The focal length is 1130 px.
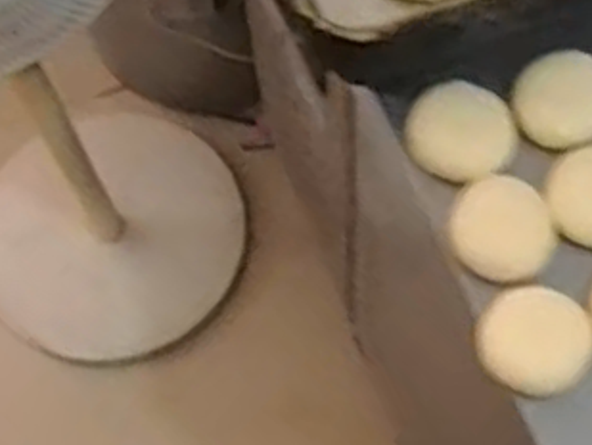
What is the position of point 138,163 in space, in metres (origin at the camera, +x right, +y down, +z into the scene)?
(-0.207, -0.078, 1.555)

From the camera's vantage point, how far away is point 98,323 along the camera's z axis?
1506mm

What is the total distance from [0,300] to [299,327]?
16.66 inches

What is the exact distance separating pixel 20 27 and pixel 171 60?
562mm

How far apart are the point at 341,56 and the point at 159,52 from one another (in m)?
0.81

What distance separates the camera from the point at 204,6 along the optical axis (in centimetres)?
137.2

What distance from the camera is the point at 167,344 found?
4.909ft

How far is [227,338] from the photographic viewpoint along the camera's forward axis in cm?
147.1

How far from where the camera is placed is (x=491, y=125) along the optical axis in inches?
28.64

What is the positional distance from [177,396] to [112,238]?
22.7 cm

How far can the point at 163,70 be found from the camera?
5.001 ft

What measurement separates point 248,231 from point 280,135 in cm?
18.0

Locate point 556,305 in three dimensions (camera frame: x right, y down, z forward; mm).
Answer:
(157, 50, 668)

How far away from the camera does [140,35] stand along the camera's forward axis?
146.8cm

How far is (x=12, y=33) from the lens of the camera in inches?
37.20

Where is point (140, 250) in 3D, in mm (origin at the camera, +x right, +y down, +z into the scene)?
(-199, 37, 1508)

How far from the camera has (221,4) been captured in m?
1.38
